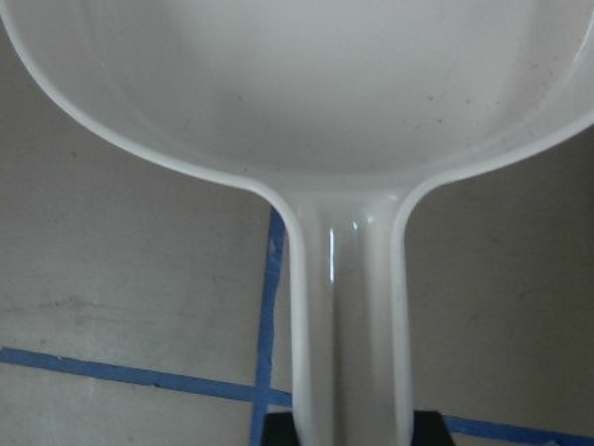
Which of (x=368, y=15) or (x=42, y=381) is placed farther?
(x=42, y=381)

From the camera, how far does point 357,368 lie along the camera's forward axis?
154 millimetres

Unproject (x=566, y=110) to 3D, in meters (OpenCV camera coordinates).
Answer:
(0.081, -0.034, 0.187)

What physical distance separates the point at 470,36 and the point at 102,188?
24.7 centimetres

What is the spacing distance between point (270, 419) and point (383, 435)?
0.027 meters

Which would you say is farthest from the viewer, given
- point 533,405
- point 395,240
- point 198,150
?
point 533,405

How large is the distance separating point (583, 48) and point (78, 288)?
1.019 ft

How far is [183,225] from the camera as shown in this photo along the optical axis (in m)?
0.380

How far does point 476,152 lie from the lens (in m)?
0.198

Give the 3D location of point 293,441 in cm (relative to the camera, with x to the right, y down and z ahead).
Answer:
(-0.1, 4.9, 14.0)

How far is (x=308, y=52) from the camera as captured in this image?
0.762ft

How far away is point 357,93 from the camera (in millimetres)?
228

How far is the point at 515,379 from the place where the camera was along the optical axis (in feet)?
1.167

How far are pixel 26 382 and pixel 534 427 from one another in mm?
310

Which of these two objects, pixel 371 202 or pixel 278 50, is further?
pixel 278 50

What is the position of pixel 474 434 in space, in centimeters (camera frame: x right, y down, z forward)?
(10.2, 12.2, 35.8)

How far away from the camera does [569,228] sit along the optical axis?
0.351 m

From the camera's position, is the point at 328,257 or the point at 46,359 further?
the point at 46,359

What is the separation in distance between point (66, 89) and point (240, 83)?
6.8 centimetres

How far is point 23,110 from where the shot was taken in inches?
15.46

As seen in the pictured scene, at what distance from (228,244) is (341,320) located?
0.739 feet

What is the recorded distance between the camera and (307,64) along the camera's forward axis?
9.12 inches

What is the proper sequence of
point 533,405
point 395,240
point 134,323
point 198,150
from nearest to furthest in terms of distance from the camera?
point 395,240 → point 198,150 → point 533,405 → point 134,323
